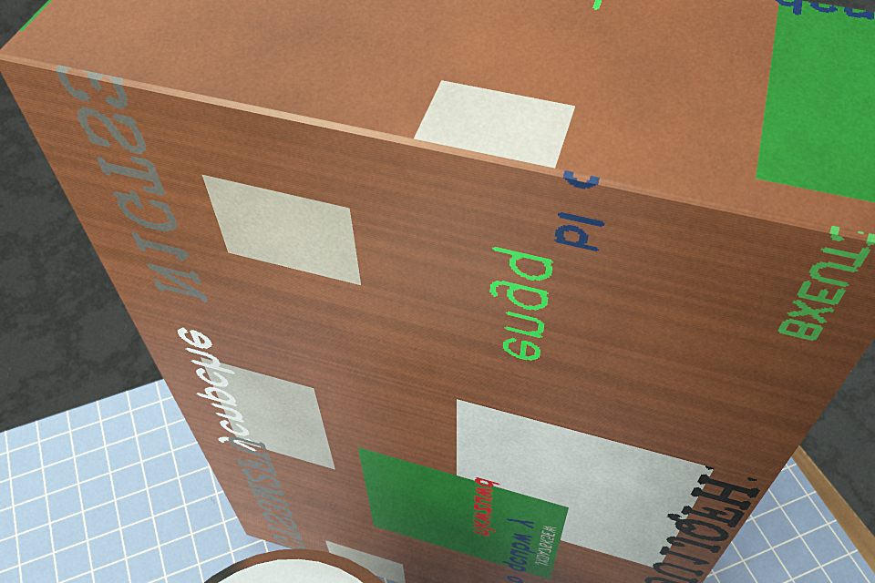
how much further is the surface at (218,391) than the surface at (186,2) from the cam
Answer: 7.6cm
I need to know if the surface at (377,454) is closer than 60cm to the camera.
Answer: Yes
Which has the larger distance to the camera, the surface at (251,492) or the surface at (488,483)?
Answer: The surface at (251,492)
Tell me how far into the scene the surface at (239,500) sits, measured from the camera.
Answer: 30.5cm
